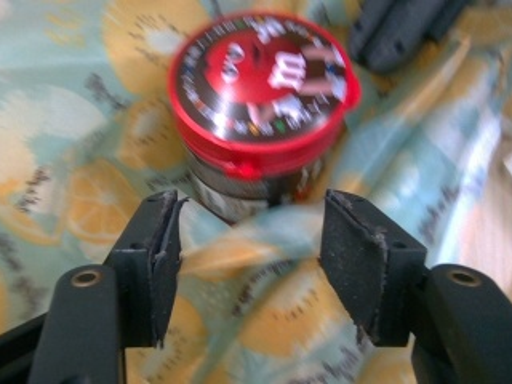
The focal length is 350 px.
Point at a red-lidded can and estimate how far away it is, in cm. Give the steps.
Position in the image: (264, 92)
Endpoints: (181, 132), (357, 84)
Apparent span = √((357 − 181)² + (132 − 84)²) = 182 px
Physical span ≈ 6.3 cm
Depth = focal length × physical span / apparent span = 350 × 6.3 / 182 = 12.1 cm
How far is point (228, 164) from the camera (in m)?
0.12
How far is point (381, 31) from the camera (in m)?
0.14
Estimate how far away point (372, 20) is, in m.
0.13
